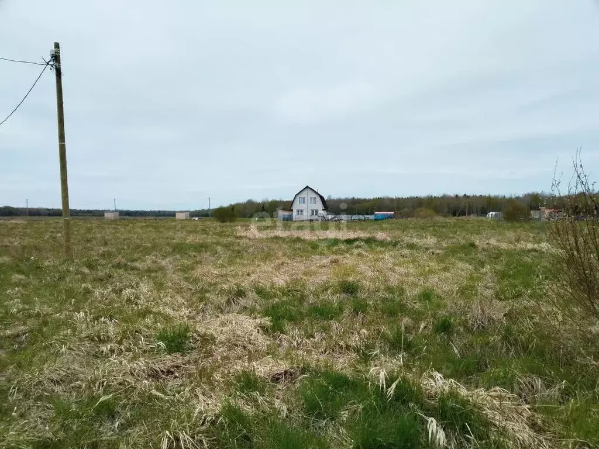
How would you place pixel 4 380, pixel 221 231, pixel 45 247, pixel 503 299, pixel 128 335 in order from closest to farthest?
pixel 4 380, pixel 128 335, pixel 503 299, pixel 45 247, pixel 221 231

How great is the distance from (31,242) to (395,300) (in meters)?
16.4

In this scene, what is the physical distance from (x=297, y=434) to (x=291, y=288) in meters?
4.84

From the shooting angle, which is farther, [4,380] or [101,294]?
[101,294]

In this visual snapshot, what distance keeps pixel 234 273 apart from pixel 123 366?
5422 millimetres

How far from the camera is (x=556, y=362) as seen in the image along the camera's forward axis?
12.0 ft

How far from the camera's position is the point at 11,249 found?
1288 centimetres

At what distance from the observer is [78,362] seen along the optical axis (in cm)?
396

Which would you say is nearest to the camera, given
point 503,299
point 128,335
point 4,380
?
point 4,380

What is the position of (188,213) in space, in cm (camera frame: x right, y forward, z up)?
(-2331, 7331, 228)

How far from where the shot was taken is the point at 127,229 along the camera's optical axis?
27.0 metres

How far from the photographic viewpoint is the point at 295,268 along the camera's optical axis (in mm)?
9758

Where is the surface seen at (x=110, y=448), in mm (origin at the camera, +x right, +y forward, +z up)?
(-1410, 2598, -1672)

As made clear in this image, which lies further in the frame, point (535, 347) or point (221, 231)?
point (221, 231)

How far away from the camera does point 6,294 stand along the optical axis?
267 inches

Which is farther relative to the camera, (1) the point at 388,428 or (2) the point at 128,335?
(2) the point at 128,335

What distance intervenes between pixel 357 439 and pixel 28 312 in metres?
5.86

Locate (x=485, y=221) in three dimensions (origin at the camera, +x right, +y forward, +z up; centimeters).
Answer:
(1916, 3584, 33)

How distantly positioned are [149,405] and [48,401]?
953 mm

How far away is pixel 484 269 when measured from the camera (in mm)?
9062

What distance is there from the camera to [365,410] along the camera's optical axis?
279 centimetres

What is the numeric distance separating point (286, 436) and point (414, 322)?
322cm

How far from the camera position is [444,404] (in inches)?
109
